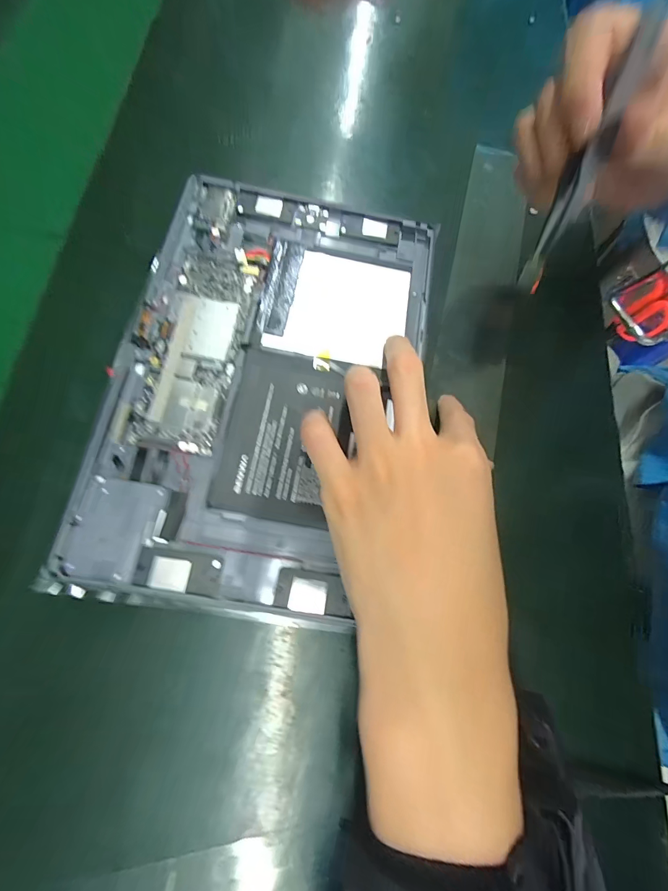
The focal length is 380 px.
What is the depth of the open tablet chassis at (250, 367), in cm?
21.7
